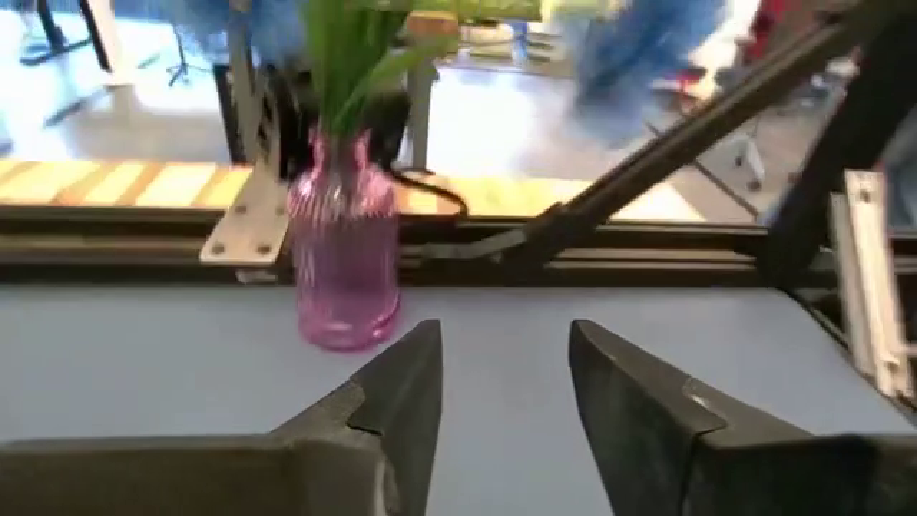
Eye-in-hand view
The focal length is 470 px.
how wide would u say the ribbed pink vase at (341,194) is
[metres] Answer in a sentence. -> A gripper closing on the ribbed pink vase at (341,194) needs an opening of about 0.061 m.
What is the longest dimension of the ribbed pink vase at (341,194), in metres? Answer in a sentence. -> Measured along its longest side, the ribbed pink vase at (341,194) is about 0.125 m.
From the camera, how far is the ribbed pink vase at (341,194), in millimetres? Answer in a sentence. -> The range from the camera to the ribbed pink vase at (341,194) is 249 mm.
